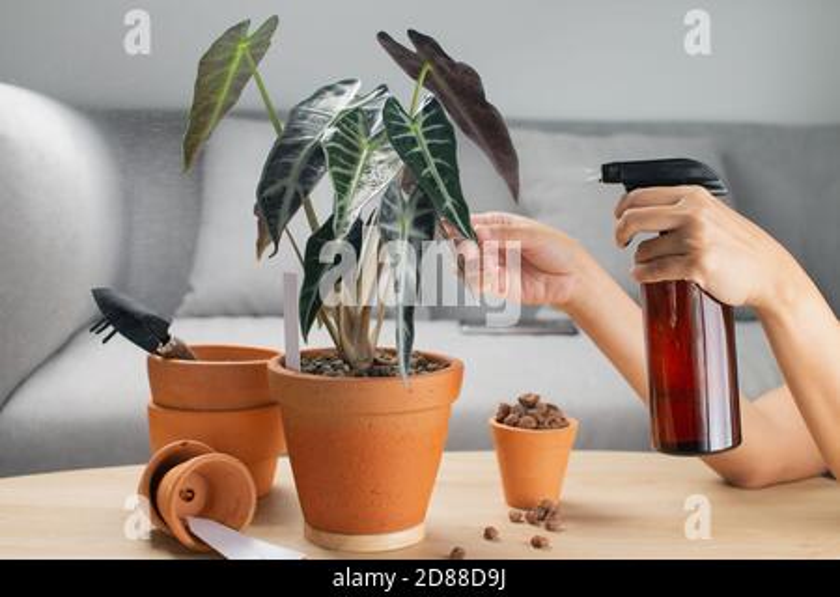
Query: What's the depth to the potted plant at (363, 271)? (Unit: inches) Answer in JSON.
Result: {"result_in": 53.2}
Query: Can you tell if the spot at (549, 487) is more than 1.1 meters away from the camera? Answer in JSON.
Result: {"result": true}
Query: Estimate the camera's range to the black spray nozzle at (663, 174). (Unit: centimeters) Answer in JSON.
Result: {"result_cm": 135.6}
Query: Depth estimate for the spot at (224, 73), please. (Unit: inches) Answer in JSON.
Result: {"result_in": 52.8}
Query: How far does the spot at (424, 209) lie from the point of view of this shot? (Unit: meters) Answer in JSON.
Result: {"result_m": 1.283}
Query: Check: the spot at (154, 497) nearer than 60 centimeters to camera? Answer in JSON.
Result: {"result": false}
